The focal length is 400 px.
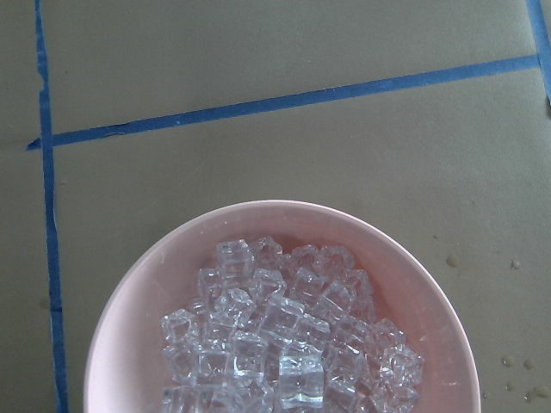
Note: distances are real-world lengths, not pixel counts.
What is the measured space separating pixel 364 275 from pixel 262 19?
0.734ft

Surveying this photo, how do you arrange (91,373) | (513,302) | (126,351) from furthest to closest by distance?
1. (513,302)
2. (126,351)
3. (91,373)

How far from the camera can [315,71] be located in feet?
1.06

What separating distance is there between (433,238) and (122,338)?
226 mm

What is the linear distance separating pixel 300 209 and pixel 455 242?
151 millimetres

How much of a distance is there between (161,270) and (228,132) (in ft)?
0.44

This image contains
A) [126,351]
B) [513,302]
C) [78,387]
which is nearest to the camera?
[126,351]

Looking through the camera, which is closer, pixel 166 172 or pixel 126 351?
pixel 126 351

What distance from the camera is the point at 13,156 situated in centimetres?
33.9

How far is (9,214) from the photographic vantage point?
33.4 centimetres

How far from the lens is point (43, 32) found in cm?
34.8

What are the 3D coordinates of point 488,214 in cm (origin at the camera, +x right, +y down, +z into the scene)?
(15.9, 0.7, 29.9)

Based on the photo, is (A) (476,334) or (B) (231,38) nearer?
(A) (476,334)

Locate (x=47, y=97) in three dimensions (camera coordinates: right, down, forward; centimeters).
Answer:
(-19.7, -9.3, 34.1)

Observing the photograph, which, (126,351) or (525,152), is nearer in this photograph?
(126,351)

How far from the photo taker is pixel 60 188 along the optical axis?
0.33 metres

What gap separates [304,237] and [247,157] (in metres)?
0.09

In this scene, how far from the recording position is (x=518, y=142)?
0.30 m

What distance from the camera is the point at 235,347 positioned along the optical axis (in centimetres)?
25.6

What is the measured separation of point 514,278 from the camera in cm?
29.2

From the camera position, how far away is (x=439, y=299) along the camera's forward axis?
200 mm

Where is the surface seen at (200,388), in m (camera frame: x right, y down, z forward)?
(-0.049, 0.119, 0.257)

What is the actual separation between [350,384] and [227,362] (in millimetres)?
80
